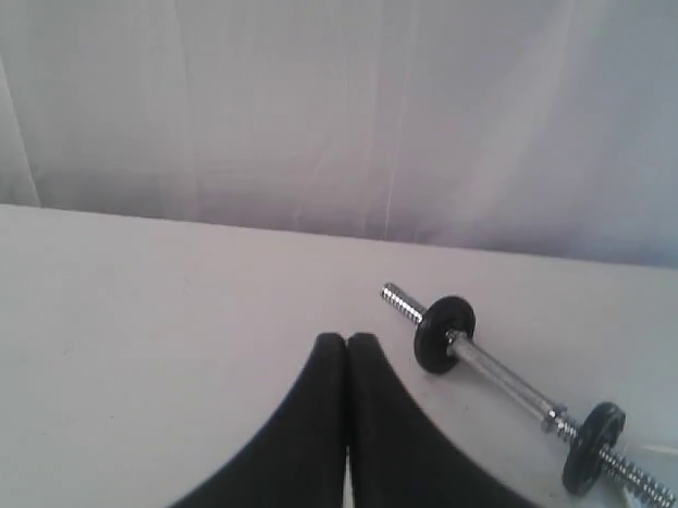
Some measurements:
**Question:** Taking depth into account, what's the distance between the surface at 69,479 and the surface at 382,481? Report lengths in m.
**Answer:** 0.495 m

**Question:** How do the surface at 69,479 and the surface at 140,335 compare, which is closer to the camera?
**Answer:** the surface at 69,479

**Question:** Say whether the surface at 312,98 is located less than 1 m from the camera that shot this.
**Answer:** yep

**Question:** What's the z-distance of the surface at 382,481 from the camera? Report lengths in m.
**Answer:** 0.066 m

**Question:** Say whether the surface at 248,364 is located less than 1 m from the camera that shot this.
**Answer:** yep

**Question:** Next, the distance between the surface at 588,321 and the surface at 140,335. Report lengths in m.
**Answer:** 0.575 m

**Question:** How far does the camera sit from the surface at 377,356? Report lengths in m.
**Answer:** 0.105 m

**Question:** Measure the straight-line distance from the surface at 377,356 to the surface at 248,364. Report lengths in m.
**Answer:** 0.517 m

